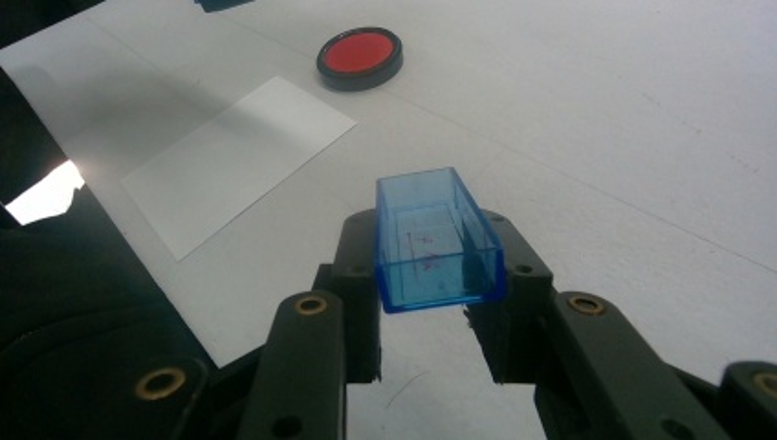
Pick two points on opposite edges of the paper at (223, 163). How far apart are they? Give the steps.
Actual size ≈ 14.6 cm
Opposite edges: (149, 221), (312, 95)
Size in pixels = sqrt((312 - 149)^2 + (221 - 95)^2) = 206 px
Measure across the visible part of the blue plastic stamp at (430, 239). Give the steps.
Actual size ≈ 2.5 cm
Opposite edges: (376, 246), (493, 231)
Size in pixels = sqrt((493 - 376)^2 + (246 - 231)^2) = 118 px
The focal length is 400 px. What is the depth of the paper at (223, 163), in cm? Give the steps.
Depth = focal length * actual size / size in pixels = 400 * 14.6 / 206 = 28.3 cm
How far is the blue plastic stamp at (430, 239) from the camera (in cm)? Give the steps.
Depth = focal length * actual size / size in pixels = 400 * 2.5 / 118 = 8.5 cm
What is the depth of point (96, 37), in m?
0.438
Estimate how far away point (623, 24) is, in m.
0.293
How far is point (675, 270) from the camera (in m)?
0.181
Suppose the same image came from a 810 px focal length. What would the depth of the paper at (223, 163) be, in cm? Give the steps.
Depth = focal length * actual size / size in pixels = 810 * 14.6 / 206 = 57.4 cm
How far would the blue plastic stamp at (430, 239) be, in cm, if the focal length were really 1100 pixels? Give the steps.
Depth = focal length * actual size / size in pixels = 1100 * 2.5 / 118 = 23.3 cm
